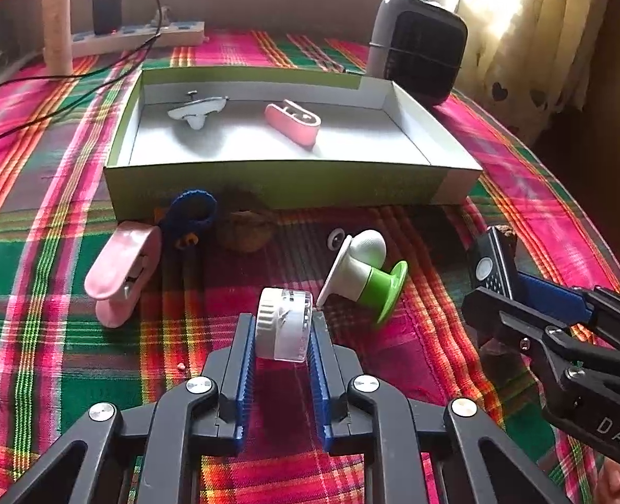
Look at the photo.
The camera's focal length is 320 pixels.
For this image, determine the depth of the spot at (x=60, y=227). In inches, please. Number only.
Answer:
5.5
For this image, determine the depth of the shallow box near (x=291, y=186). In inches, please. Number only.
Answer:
6.6
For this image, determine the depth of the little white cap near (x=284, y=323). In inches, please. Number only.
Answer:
4.2
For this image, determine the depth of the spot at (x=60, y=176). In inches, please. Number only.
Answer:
6.4
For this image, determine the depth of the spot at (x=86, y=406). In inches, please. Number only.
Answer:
3.6
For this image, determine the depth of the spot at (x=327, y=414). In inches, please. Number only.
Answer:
2.9
